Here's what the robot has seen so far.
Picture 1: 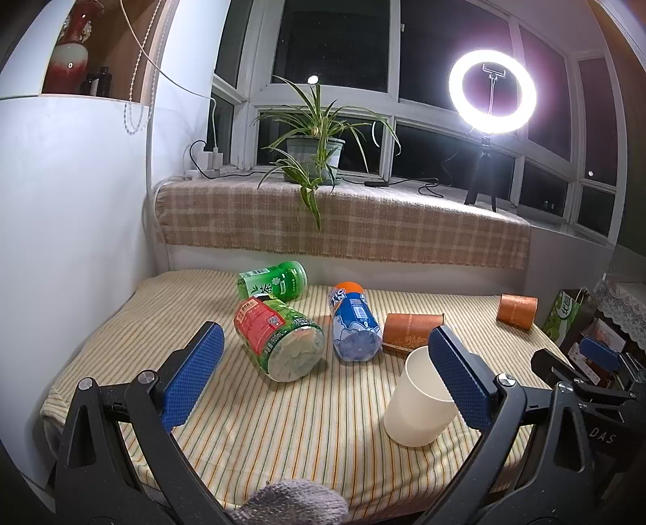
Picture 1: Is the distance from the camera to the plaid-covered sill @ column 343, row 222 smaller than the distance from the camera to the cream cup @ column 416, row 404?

no

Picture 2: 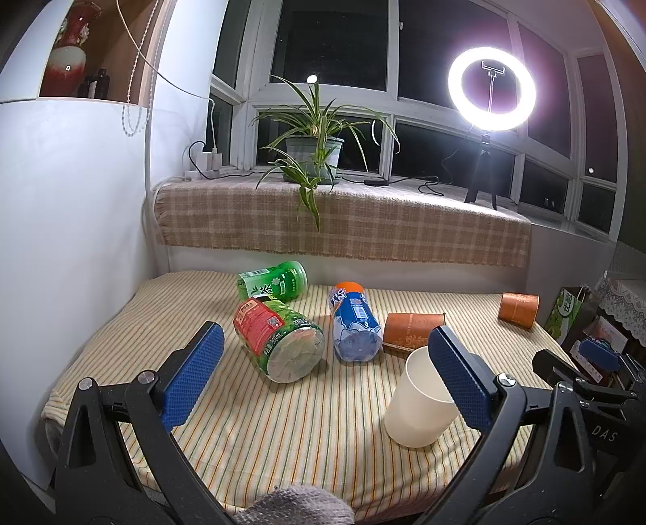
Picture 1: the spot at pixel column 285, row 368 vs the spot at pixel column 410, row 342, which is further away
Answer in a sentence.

The spot at pixel column 410, row 342 is further away.

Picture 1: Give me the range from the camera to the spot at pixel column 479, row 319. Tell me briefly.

Depth: 0.429 meters.

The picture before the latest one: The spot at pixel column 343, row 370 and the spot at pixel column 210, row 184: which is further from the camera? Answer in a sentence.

It would be the spot at pixel column 210, row 184.

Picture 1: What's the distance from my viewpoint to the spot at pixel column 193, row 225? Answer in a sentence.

The spot at pixel column 193, row 225 sits about 0.494 meters away.

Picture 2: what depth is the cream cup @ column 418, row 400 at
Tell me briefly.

0.170 meters, roughly.

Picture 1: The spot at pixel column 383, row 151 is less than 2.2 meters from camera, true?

yes

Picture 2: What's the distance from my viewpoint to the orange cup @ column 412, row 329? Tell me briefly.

0.314 meters, roughly.

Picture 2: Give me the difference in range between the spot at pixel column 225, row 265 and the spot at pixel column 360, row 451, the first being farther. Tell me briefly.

Approximately 0.337 meters.

